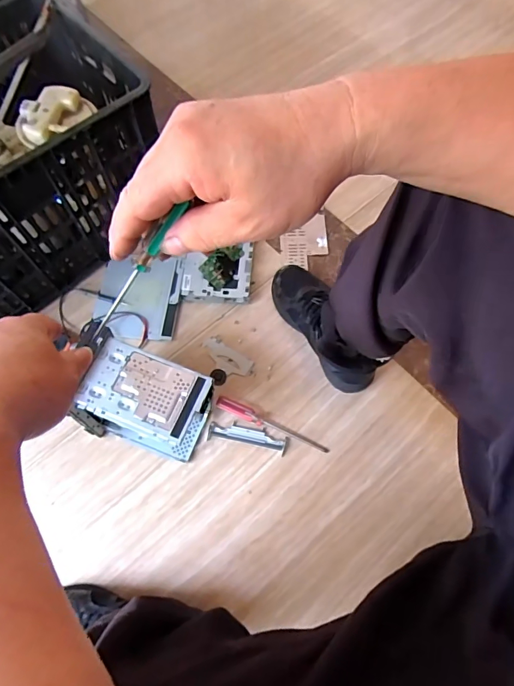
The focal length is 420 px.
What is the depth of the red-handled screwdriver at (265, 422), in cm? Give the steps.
Opposite edges: (217, 399), (329, 452)
True size across the line of sight ≈ 20.9 cm
Apparent size = √((329 - 217)² + (452 - 399)²) = 124 px
Depth = focal length × true size / apparent size = 420 × 20.9 / 124 = 70.8 cm
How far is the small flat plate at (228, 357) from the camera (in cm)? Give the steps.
Opposite edges: (203, 343), (250, 374)
True size across the line of sight ≈ 10.3 cm
Apparent size = √((250 - 203)² + (374 - 343)²) = 56 px
Depth = focal length × true size / apparent size = 420 × 10.3 / 56 = 77.2 cm
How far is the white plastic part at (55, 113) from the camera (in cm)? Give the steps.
Opposite edges: (20, 141), (88, 100)
True size across the line of sight ≈ 11.9 cm
Apparent size = √((88 - 20)² + (141 - 100)²) = 79 px
Depth = focal length × true size / apparent size = 420 × 11.9 / 79 = 63.3 cm
